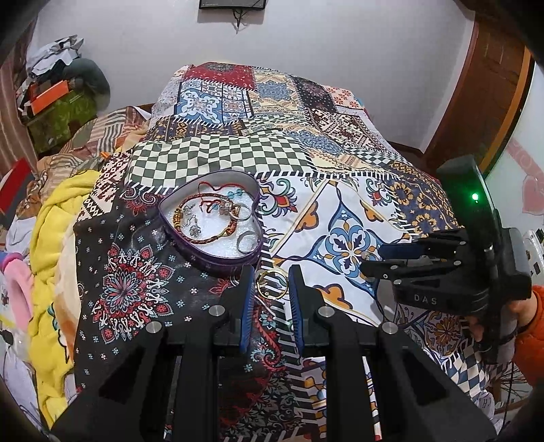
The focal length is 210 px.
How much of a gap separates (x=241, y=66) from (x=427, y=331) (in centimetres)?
86.7

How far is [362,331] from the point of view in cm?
6.8

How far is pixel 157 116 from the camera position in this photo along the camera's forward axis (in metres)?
0.439

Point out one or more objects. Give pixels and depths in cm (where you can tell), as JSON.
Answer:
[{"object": "wooden door", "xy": [482, 85]}, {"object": "orange sleeve", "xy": [530, 326]}, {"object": "thin gold bangle", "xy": [272, 284]}, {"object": "braided bracelet", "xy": [203, 224]}, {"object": "purple heart-shaped tin", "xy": [210, 260], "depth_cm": 16.0}, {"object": "yellow blanket", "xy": [51, 238]}]

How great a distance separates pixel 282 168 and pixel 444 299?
218 mm

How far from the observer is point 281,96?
1.942 feet

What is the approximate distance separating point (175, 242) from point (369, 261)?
0.189 metres

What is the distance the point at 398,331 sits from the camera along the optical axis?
61 millimetres

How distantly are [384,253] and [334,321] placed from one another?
0.180 metres

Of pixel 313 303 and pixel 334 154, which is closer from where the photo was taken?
pixel 313 303

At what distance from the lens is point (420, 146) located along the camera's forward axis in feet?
6.051

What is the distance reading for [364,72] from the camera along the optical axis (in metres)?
1.211

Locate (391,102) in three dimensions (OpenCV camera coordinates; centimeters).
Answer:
(105.4, -103.3, 143.0)

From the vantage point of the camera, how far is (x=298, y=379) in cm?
12.3

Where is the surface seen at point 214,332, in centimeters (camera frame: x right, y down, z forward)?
(-2.3, 4.4, 7.0)

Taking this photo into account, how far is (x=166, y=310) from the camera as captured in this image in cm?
14.1

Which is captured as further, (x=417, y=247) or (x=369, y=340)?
(x=417, y=247)

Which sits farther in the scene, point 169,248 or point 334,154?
point 334,154
